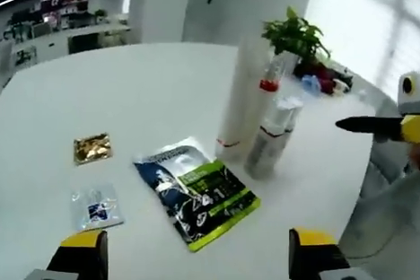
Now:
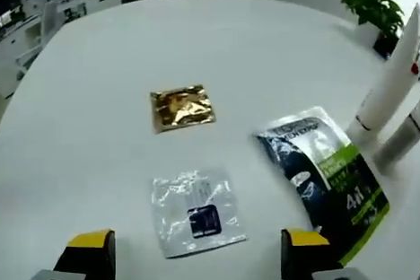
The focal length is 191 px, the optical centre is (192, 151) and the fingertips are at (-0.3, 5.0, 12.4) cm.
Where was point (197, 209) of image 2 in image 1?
[93, 206]
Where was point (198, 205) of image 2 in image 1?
[93, 203]
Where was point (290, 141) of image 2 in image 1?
[158, 164]
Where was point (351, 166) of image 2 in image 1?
[212, 175]
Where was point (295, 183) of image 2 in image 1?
[158, 190]
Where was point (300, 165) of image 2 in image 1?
[162, 179]
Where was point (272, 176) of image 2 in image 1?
[142, 187]
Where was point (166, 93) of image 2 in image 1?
[83, 140]
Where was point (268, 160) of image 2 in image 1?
[140, 177]
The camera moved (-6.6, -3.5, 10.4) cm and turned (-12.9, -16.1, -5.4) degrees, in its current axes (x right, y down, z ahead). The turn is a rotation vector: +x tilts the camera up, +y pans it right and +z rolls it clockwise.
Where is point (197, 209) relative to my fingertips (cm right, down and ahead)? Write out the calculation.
In image 1: (93, 206)
Lens distortion: too large to triangulate
Depth by eye ≈ 13.8 cm
Right of the camera = (x − centre x) × depth / focal length = (197 − 192) × 13.8 / 191 = 0.4 cm
Down from the camera = (y − centre y) × depth / focal length = (209 − 151) × 13.8 / 191 = 4.2 cm
Offset = (right, down, depth) − fingertips = (0.4, 4.2, 13.8) − (-0.3, 5.0, 12.4) = (0.7, -0.8, 1.4) cm
Between the fingers? maybe
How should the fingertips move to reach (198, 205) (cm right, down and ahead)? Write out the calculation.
In image 1: (93, 203)
Lens distortion: too large to triangulate
Depth by eye ≈ 14.0 cm
Right of the camera = (x − centre x) × depth / focal length = (198 − 192) × 14.0 / 191 = 0.4 cm
Down from the camera = (y − centre y) × depth / focal length = (205 − 151) × 14.0 / 191 = 4.0 cm
Offset = (right, down, depth) − fingertips = (0.4, 4.0, 14.0) − (-0.3, 5.0, 12.4) = (0.7, -1.0, 1.6) cm
Between the fingers? no
